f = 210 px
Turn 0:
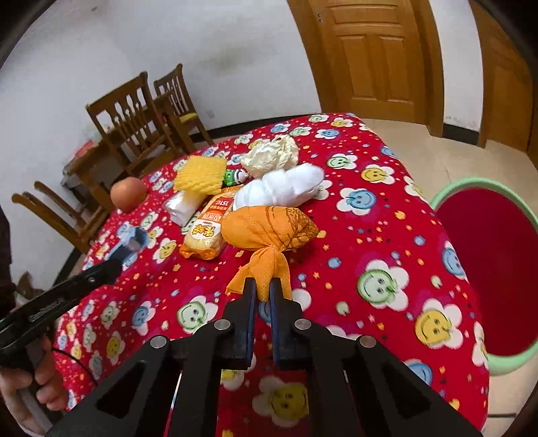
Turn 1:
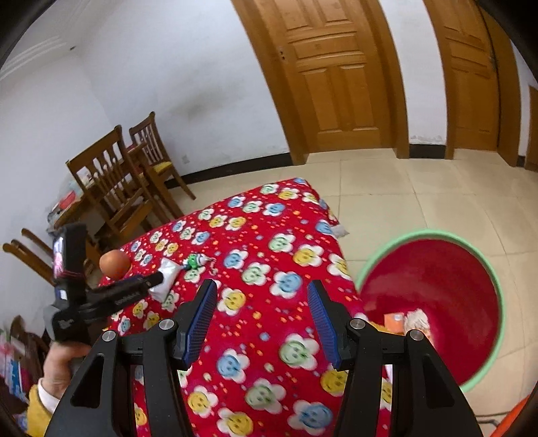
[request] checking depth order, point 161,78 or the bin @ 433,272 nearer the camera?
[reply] Looks like the bin @ 433,272.
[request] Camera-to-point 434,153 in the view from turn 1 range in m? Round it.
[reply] Approximately 1.13 metres.
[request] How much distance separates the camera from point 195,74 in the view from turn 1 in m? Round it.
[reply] Somewhere near 1.29 metres.
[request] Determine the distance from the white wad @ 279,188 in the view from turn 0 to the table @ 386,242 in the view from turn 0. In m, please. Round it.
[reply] Best guess: 0.10 metres.
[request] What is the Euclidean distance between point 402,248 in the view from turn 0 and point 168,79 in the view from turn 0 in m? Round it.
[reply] Around 1.97 metres, point to point.
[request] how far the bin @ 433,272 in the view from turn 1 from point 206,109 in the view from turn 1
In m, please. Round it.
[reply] Roughly 1.87 metres in a straight line.
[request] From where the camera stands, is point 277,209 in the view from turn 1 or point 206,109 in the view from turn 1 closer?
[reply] It's point 277,209 in the view from turn 1.
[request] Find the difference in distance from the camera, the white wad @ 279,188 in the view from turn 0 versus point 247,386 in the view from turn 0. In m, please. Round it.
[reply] The gap is 0.06 metres.
